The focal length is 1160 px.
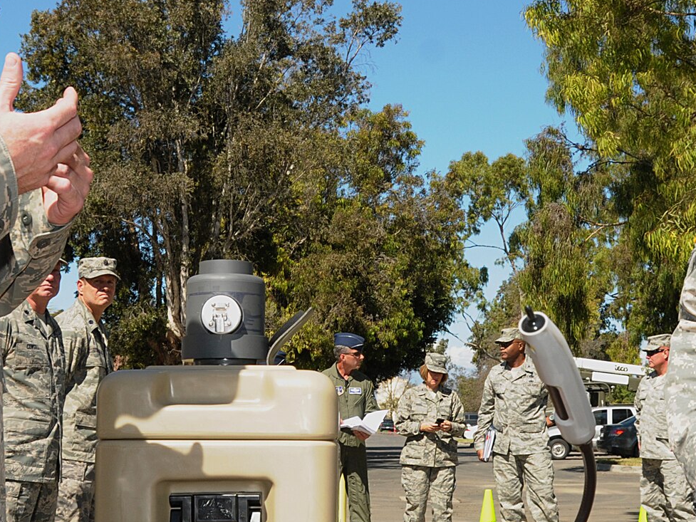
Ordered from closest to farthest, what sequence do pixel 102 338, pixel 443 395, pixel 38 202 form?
pixel 38 202, pixel 102 338, pixel 443 395

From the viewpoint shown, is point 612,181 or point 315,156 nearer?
point 612,181

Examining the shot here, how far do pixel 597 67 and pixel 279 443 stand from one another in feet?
36.7

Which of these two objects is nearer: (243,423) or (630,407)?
(243,423)

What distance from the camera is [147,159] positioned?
25608mm

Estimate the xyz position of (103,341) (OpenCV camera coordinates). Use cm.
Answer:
(-174, 57, 837)

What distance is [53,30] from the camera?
86.4 ft

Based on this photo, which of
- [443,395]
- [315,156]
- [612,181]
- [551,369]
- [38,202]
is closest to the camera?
[551,369]

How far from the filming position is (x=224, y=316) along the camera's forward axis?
2.60m

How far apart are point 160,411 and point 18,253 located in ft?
1.40

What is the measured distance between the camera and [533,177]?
39228mm

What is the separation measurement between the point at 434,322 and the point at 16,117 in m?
37.4

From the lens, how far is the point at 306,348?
2903 centimetres

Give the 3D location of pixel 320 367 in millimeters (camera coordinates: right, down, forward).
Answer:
(-653, 2599, 28469)

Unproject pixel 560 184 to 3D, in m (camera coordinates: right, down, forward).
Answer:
(6.87, -2.47, 37.44)

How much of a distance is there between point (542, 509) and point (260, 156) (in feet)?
53.0

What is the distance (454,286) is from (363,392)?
30.0 meters

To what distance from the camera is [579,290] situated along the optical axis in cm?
3389

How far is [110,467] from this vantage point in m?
2.34

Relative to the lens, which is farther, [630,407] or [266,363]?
[630,407]

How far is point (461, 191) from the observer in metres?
46.8

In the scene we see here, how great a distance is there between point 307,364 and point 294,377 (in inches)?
1133

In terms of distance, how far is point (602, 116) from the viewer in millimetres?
13529
